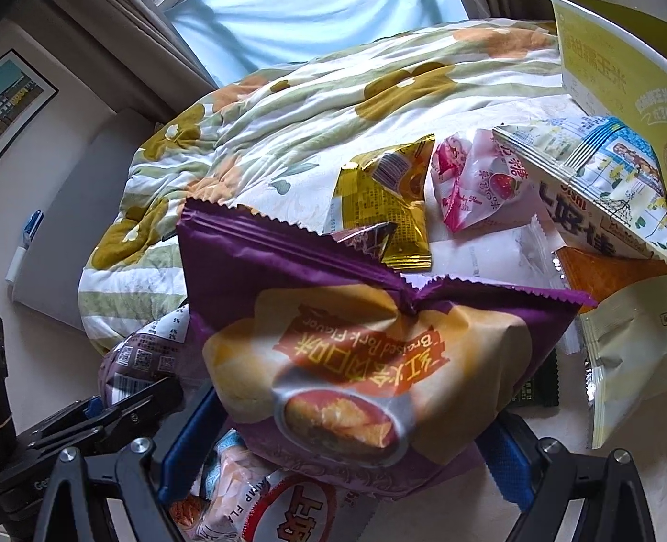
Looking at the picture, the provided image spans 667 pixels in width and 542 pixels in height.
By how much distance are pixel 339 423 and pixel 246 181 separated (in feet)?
2.329

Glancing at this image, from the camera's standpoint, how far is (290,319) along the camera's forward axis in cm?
7.5

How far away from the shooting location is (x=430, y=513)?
12.2 cm

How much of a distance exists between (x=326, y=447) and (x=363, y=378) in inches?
0.88

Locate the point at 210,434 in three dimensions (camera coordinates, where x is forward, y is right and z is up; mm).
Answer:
(84, -44, -56)

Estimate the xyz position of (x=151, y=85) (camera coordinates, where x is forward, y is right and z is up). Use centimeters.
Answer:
(94.9, -83.0, 87.8)

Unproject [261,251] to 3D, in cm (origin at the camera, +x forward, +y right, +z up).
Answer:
(7.2, -1.8, 0.5)

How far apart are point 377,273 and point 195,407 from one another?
0.074 meters

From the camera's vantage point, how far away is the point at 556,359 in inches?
4.87

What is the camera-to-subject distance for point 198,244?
0.070 meters

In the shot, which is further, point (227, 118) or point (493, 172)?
point (227, 118)

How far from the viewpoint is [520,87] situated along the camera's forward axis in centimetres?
42.4

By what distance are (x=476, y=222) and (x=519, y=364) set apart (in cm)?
11.1

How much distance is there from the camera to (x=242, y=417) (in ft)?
0.263

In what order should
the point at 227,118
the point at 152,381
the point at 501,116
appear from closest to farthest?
the point at 152,381 → the point at 501,116 → the point at 227,118

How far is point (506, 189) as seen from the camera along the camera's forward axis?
5.87 inches

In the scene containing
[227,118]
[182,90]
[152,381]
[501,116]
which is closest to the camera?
[152,381]

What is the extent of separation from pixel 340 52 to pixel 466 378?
3.537ft

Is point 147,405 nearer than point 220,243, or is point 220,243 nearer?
point 220,243

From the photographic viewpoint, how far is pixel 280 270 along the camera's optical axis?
0.072 m

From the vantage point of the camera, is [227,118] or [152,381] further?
[227,118]

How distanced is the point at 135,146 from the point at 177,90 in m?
0.315

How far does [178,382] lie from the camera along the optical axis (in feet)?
0.513
